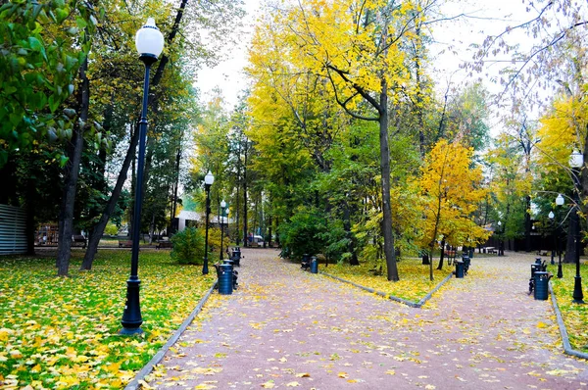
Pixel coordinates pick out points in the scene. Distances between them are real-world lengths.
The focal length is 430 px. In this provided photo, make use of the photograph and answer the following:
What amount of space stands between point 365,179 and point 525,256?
1184 inches

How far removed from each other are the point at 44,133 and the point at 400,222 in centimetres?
1557

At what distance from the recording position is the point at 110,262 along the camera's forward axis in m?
20.3

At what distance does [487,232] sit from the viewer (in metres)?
21.9

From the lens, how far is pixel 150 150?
30.6 metres

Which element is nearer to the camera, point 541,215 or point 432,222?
point 432,222

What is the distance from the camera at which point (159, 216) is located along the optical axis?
3700 cm

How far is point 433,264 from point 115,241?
127 ft

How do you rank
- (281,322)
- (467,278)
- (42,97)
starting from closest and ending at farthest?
(42,97)
(281,322)
(467,278)

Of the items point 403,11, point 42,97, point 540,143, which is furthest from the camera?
point 540,143

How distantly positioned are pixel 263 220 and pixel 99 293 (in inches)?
1742

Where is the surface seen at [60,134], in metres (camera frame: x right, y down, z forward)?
(-1.77, -0.46, 3.23)

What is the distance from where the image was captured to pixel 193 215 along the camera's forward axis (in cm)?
5725

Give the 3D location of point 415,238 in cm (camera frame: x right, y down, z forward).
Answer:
(537, 194, 1895)

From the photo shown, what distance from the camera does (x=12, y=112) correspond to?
2965 millimetres

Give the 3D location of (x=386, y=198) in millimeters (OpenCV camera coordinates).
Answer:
(3389, 126, 15617)

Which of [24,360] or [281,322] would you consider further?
[281,322]

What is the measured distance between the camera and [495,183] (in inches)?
1094

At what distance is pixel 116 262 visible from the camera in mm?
20391

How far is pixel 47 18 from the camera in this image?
3076mm

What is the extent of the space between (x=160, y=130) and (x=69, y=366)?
24.2 meters

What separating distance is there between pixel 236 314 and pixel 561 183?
3005 cm

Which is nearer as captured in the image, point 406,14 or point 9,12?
point 9,12
